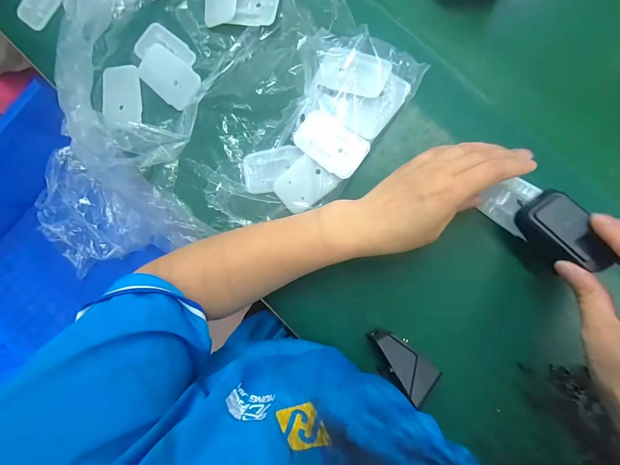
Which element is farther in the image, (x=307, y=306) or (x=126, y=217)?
(x=126, y=217)

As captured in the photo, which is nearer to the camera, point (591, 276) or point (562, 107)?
point (591, 276)

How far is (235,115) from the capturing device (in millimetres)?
330

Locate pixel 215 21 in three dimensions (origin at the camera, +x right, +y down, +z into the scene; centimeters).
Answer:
(-9.9, -22.2, 32.2)

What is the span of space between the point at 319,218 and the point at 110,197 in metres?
0.50

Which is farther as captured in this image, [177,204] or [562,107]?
[562,107]

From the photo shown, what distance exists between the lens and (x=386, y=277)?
1.068 feet

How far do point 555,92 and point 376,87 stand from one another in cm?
64.2

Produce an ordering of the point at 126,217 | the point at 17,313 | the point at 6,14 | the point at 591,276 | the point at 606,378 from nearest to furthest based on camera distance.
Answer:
the point at 606,378 < the point at 591,276 < the point at 6,14 < the point at 126,217 < the point at 17,313

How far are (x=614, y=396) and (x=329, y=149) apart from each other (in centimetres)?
27.8

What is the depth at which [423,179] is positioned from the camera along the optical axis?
0.784ft

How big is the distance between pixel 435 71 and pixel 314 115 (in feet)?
0.40

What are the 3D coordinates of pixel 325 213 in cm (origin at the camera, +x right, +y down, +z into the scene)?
(1.3, -1.6, 25.7)

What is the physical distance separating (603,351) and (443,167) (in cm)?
16.2

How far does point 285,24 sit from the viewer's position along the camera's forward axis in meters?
0.31

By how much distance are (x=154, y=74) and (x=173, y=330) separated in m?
0.28

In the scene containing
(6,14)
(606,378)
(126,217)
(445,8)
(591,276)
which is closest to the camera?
(606,378)

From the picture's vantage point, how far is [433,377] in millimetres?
270

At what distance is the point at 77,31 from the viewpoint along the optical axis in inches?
9.40

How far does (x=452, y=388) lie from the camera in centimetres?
29.7

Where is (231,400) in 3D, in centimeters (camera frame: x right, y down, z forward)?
(-4.5, 9.7, 17.7)

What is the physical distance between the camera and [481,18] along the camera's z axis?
315mm

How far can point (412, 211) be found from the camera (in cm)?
23.6
